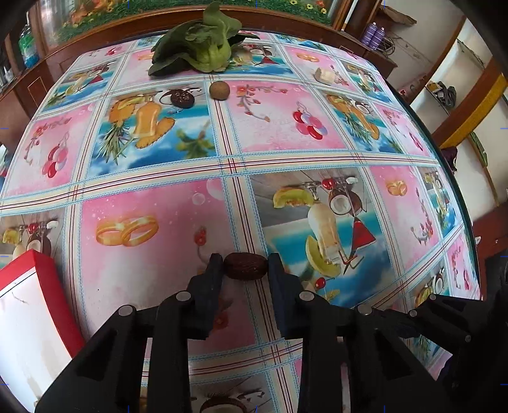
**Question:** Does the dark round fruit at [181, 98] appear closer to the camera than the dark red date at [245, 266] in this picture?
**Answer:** no

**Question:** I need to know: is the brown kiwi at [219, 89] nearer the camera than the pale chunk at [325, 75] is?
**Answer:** yes

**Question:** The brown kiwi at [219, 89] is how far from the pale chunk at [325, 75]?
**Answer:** ~18.9 cm

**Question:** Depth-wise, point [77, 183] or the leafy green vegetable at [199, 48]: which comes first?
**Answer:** point [77, 183]

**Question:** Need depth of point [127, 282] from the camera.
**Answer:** ~11.0 cm

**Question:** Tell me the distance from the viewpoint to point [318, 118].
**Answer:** ~20.7 cm

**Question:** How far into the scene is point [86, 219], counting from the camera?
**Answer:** ~12.0 cm

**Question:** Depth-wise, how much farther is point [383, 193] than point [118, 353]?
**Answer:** ~13.9 cm

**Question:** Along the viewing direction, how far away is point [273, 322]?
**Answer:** ~11.7 cm

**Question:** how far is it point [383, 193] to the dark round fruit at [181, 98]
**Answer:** ~24.1 cm

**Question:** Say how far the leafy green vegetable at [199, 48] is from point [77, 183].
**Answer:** ~20.3 cm

